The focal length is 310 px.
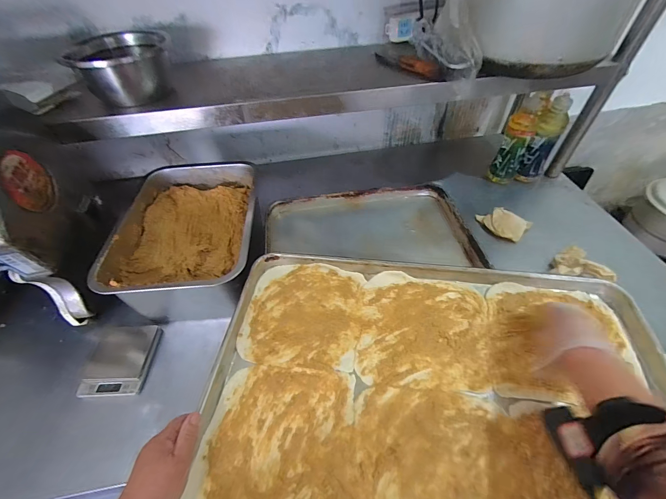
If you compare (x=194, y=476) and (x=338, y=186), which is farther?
(x=338, y=186)

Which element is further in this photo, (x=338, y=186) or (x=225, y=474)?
(x=338, y=186)

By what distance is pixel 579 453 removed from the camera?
298 mm

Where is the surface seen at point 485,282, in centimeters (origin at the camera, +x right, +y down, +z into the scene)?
(25.2, 5.5, 51.2)

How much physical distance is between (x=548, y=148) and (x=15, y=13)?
53.37 inches

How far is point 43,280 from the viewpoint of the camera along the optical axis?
518 mm

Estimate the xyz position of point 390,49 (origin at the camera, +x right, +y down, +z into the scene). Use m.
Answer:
(0.148, -0.513, 0.793)

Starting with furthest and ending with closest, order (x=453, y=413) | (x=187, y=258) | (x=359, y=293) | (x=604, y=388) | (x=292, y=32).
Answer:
(x=292, y=32) > (x=187, y=258) > (x=359, y=293) > (x=453, y=413) > (x=604, y=388)

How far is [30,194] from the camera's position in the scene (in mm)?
491

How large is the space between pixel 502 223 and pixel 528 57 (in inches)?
13.43

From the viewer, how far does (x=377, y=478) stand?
1.169 ft

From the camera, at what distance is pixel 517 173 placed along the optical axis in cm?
86.7

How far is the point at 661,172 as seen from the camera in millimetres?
1355

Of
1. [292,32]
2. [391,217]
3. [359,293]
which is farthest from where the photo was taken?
[292,32]

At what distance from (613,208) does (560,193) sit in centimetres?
85.2

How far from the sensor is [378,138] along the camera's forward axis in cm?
104.3

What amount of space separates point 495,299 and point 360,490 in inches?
13.30

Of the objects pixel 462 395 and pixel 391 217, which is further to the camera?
pixel 391 217

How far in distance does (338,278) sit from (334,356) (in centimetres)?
13.9

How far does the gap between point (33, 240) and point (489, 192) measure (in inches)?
39.84

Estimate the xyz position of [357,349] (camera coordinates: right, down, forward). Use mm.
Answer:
(36, 147, 455)

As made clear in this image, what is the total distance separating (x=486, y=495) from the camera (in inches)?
13.53

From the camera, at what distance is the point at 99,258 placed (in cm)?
53.7
